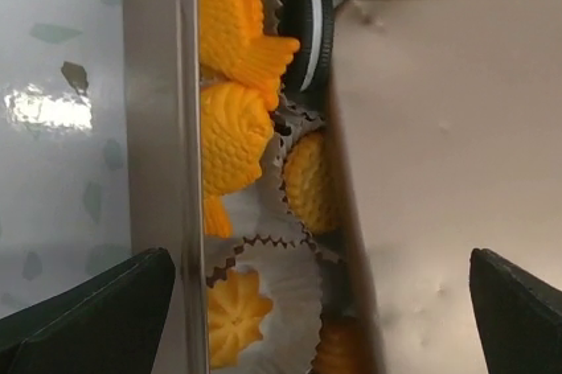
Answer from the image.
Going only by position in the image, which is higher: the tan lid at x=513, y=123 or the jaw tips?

The tan lid at x=513, y=123 is higher in the image.

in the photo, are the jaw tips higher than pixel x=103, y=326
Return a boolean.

True.

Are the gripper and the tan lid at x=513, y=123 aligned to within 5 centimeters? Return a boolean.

False

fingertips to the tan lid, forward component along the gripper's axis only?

The tan lid is 7.6 centimeters ahead.

